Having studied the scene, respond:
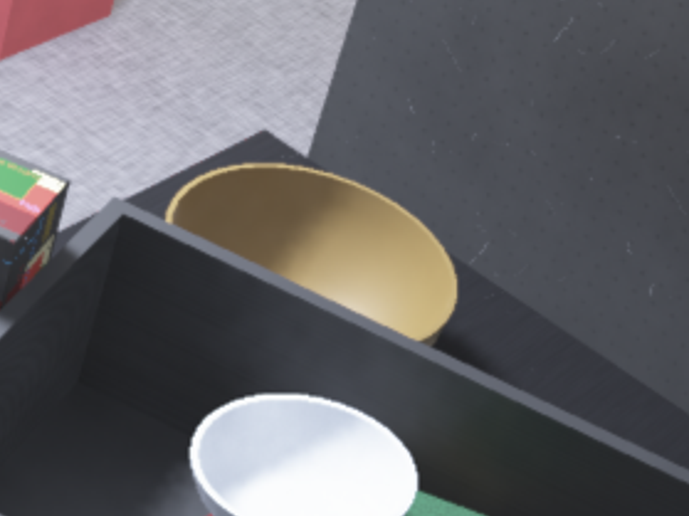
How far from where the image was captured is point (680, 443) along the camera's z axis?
148.2cm

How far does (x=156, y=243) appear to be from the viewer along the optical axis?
130.9 centimetres

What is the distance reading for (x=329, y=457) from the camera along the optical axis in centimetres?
124.6

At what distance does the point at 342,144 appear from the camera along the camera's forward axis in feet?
5.624

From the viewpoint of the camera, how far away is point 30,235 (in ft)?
4.020

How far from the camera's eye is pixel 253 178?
4.810 ft
